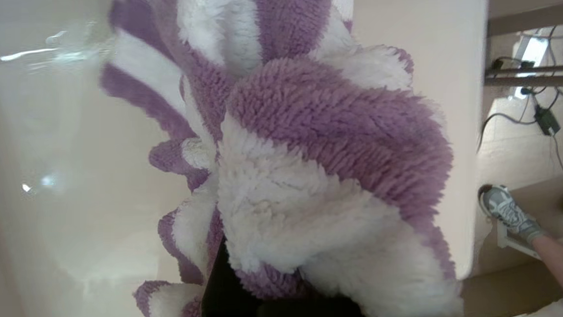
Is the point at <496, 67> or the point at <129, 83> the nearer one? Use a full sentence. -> In the depth comparison of the point at <496, 67> and the point at <129, 83>, the closer one is the point at <129, 83>.
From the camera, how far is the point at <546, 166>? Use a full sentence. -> The camera's distance to the point at <546, 166> comes out to 1.32 m.
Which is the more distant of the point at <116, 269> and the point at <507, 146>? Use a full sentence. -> Of the two, the point at <116, 269> and the point at <507, 146>, the farther is the point at <507, 146>.
